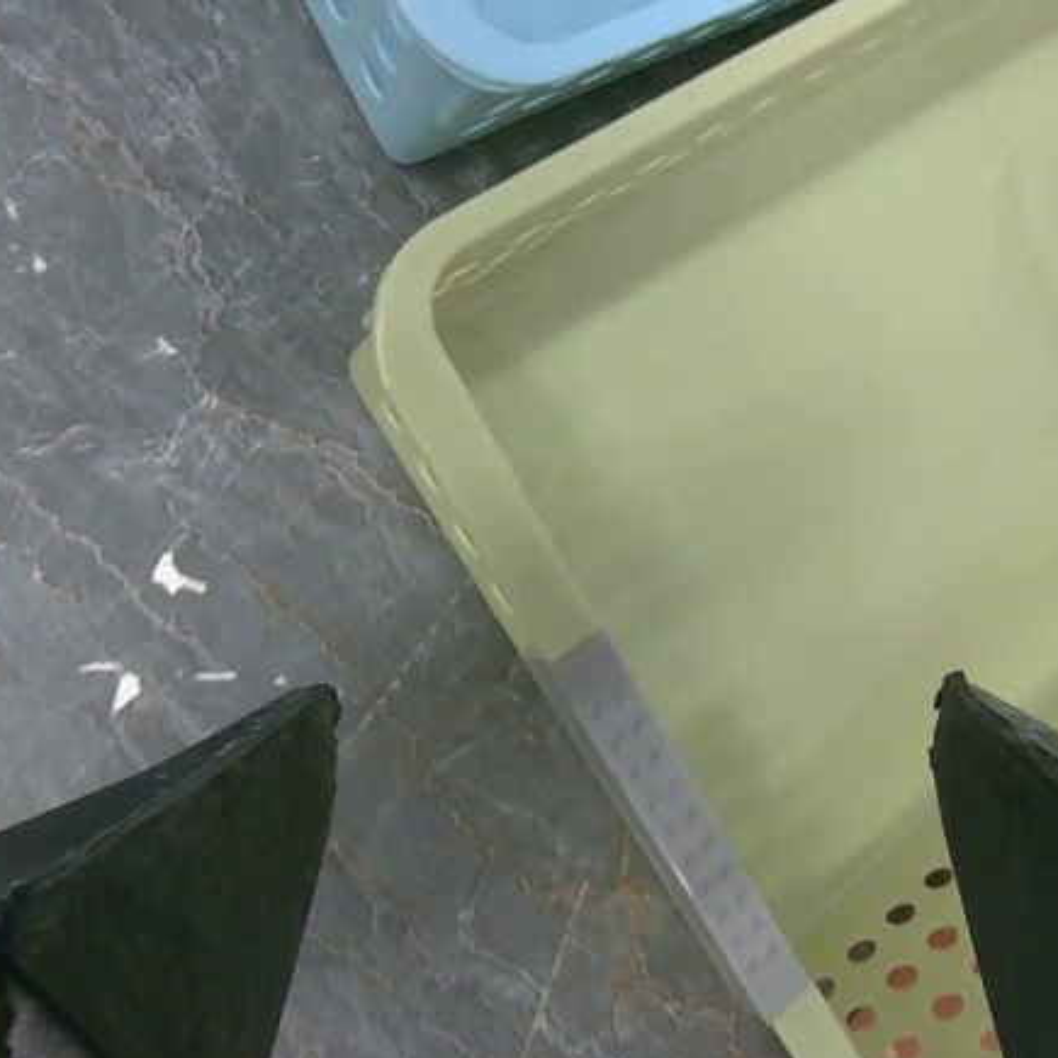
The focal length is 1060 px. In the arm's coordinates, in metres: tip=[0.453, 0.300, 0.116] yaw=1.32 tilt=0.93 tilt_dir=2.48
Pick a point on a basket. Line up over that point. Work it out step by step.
Basket: pixel (874, 395)
Going straight down, the gripper lands at: (581, 688)
Error right in the image ≈ 0.124 m
Error up in the image ≈ 0.060 m
Image right, in the arm's axes = (cos(yaw), sin(yaw)) = (cos(1.32), sin(1.32)) = (0.248, 0.969)
Image up, in the arm's axes = (-sin(yaw), cos(yaw)) = (-0.969, 0.248)
Move = error right * image right + error up * image up = 0.124 * (0.248, 0.969) + 0.060 * (-0.969, 0.248) = (-0.027, 0.135) m
Target = tip + move = (0.453, 0.300) + (-0.027, 0.135) = (0.426, 0.435) m
Length of the move = sqrt((-0.027)^2 + 0.135^2) = 0.138 m
Already lined up (within 0.02 m)? 0.138 >= 0.02, so no
